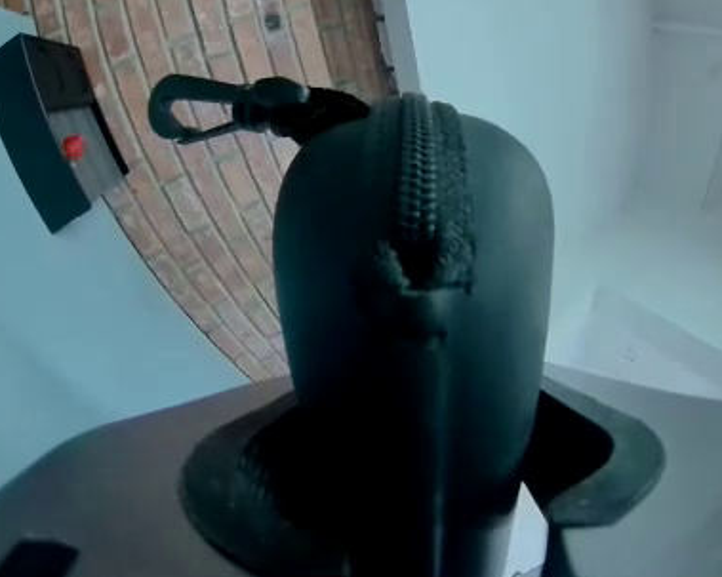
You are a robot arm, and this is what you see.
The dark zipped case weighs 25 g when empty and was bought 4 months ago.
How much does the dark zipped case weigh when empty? The dark zipped case weighs 25 g when empty.
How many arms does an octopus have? An octopus has eight arms.
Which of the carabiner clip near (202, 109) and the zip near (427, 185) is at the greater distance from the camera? carabiner clip
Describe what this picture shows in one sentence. A dark zipped case with a clip attached is held up close to the camera, with a brick wall and pale surfaces in the background.
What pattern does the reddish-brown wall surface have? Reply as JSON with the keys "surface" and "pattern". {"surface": "wall", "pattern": "brick"}
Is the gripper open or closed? Closed, or nearly so, around an object
